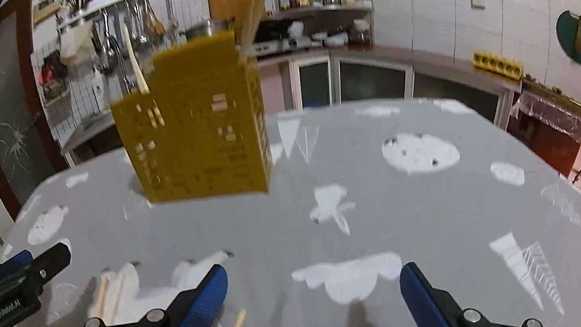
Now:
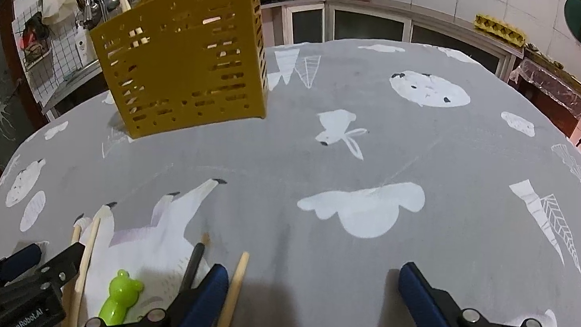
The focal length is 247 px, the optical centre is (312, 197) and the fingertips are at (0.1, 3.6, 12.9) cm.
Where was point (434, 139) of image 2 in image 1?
[418, 206]
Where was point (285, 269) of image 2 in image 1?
out of view
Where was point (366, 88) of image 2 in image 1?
[359, 159]
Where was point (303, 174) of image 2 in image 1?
[297, 248]
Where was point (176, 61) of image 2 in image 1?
[188, 142]
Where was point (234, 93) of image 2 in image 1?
[239, 171]
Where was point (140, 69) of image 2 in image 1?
[157, 145]
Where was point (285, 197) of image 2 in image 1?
[281, 268]
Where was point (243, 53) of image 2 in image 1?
[245, 137]
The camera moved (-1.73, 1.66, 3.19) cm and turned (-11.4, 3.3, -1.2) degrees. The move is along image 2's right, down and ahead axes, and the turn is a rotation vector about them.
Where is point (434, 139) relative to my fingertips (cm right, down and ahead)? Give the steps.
Match in image 1: (418, 206)
Lens distortion: too large to triangulate
Depth by eye ≈ 18.9 cm
Right of the camera ≈ 10.4 cm
Down from the camera ≈ -5.0 cm
From the fingertips = (right, down, depth) - fingertips = (10.4, -5.0, 18.9) - (0.1, 3.6, 12.9) = (10.3, -8.6, 6.0) cm
Would the fingertips close on that exact spot? no
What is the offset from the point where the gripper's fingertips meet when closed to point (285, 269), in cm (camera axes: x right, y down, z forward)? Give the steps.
Match in image 1: out of view, so can't triangulate
Depth by eye ≈ 12.1 cm
Right of the camera ≈ -1.4 cm
Down from the camera ≈ 3.7 cm
From the fingertips = (right, down, depth) - fingertips = (-1.4, 3.7, 12.1) - (0.1, 3.6, 12.9) = (-1.5, 0.1, -0.8) cm
Would the fingertips close on that exact spot? yes
